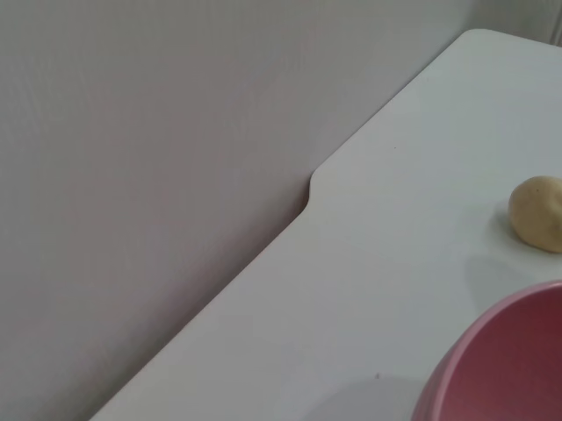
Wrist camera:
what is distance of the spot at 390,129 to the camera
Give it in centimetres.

56.4 centimetres.

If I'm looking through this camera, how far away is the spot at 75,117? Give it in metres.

0.275 metres.

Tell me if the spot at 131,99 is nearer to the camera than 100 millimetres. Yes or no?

No.

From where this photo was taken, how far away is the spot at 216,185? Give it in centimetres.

39.9 centimetres.

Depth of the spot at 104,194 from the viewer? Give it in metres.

0.312 metres.

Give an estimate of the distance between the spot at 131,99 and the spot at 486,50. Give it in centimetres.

53.0 centimetres.

